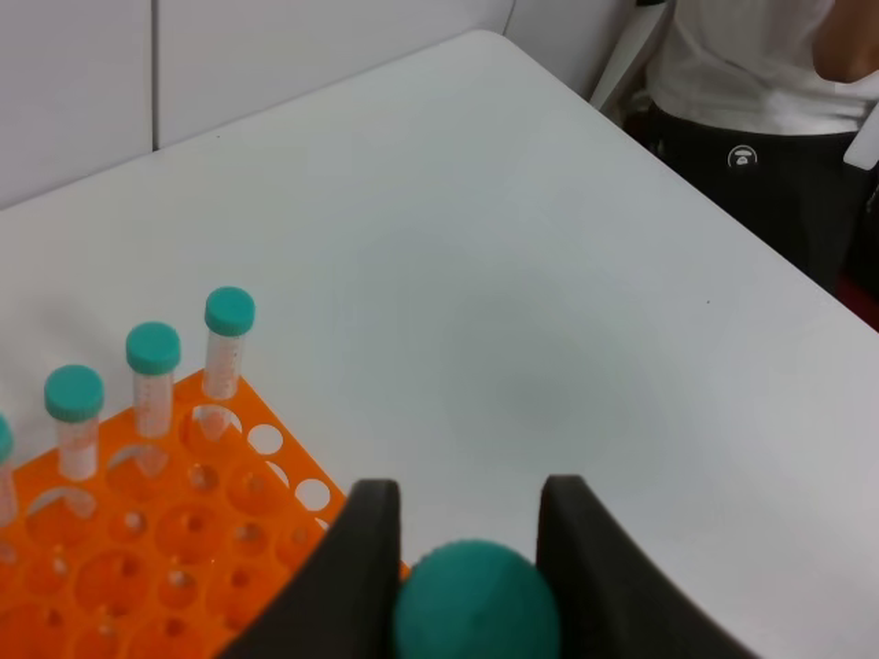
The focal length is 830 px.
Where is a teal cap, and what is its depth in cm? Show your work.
Pixel: (475, 604)
Edges: (398, 599), (552, 599)
Span in the image = 552 - 398 = 154 px
Real span: about 1.8 cm
Distance = focal length * real span / span in the image = 830 * 1.8 / 154 = 9.7 cm
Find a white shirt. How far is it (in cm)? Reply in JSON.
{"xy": [771, 83], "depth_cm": 71.1}
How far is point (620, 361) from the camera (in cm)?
48.3
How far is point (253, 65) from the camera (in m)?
0.490
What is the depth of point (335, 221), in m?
0.496
